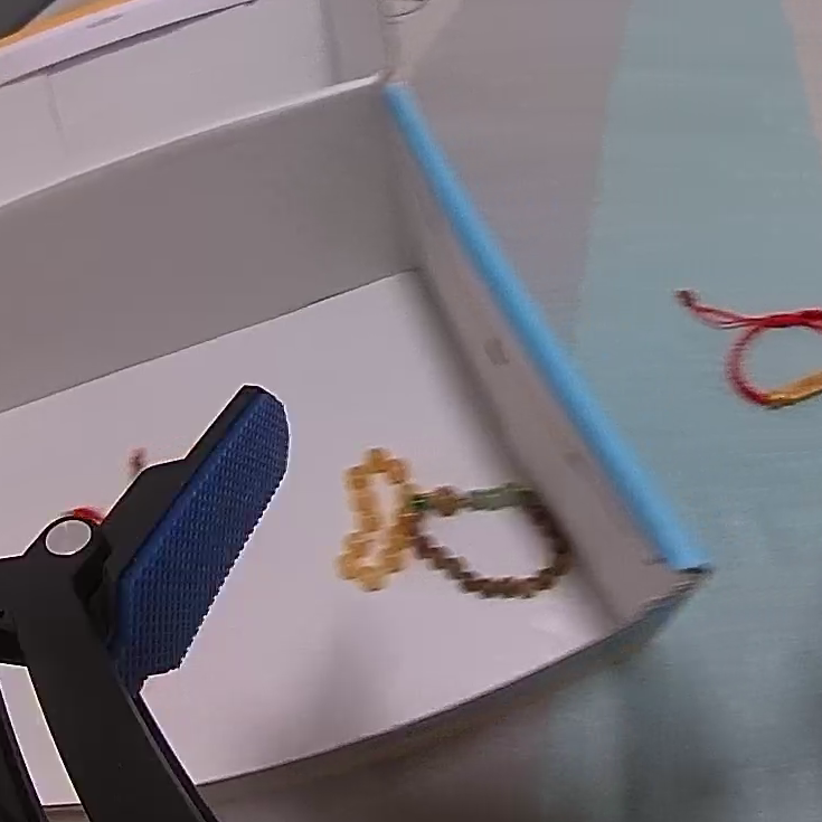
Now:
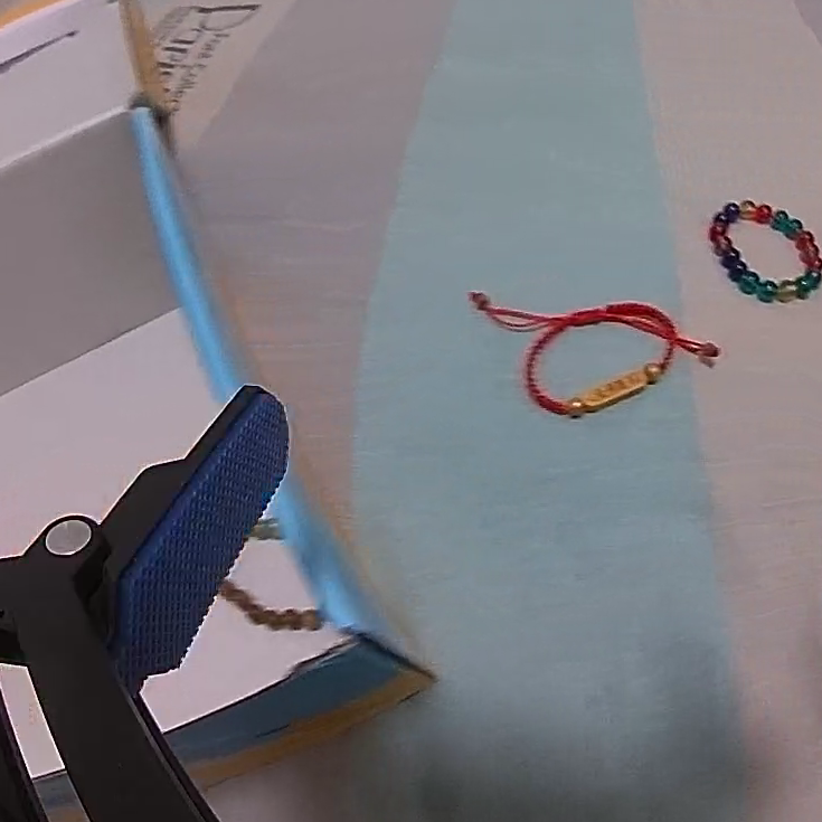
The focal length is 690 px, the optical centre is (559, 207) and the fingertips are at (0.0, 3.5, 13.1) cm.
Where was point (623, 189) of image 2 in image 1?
[804, 208]
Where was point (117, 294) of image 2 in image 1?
[328, 261]
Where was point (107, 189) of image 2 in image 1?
[344, 158]
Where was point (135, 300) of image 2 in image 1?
[344, 268]
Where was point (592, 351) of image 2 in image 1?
[787, 351]
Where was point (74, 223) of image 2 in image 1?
[288, 189]
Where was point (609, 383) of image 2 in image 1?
[803, 380]
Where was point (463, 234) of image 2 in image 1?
[666, 235]
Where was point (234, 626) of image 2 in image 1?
[446, 594]
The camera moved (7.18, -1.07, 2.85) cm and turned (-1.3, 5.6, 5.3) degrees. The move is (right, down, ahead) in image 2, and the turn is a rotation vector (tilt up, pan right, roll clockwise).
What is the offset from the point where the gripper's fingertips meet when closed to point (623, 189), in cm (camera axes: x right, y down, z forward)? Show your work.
Same point in image 1: (804, 208)
Lens distortion: too large to triangulate
Depth by eye ~ 38.3 cm
Right of the camera = (x - centre x) * depth / focal length = (623 - 559) * 38.3 / 690 = 3.6 cm
Down from the camera = (y - centre y) * depth / focal length = (189 - 207) * 38.3 / 690 = -1.0 cm
Offset = (right, down, depth) - fingertips = (3.6, -1.0, 38.3) - (0.0, 3.5, 13.1) = (3.6, -4.5, 25.2) cm
Would closing now pinch that exact spot? no
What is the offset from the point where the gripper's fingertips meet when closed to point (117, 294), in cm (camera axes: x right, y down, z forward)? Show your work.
Same point in image 1: (328, 261)
Lens distortion: too large to triangulate
Depth by eye ~ 28.8 cm
Right of the camera ~ -21.8 cm
Down from the camera ~ 4.3 cm
Offset = (right, down, depth) - fingertips = (-21.8, 4.3, 28.8) - (0.0, 3.5, 13.1) = (-21.8, 0.8, 15.7) cm
Would closing now pinch that exact spot? no
